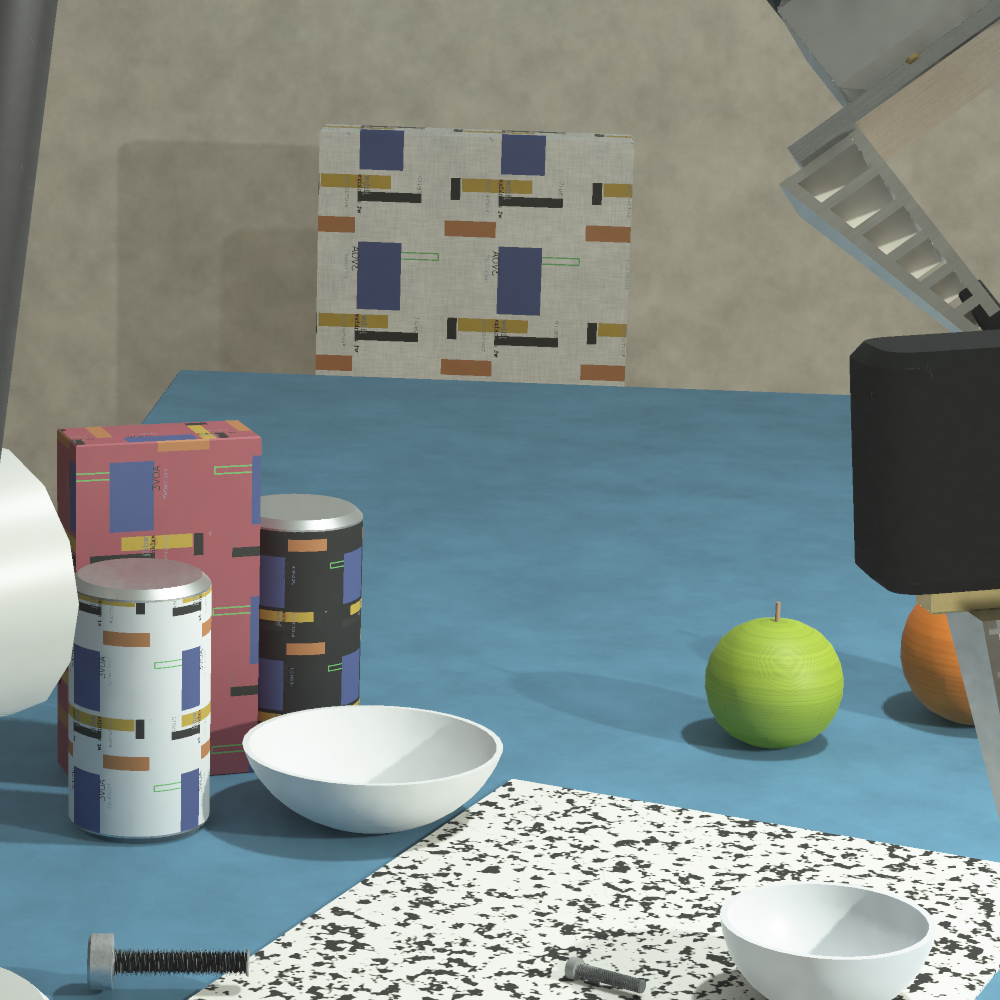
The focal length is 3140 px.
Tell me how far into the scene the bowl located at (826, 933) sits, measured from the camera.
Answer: Looks like 4 feet.
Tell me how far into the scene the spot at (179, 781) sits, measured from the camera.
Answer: Looks like 5 feet.
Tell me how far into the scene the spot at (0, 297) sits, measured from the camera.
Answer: Looks like 2 feet.
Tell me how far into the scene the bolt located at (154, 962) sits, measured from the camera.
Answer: Looks like 4 feet.
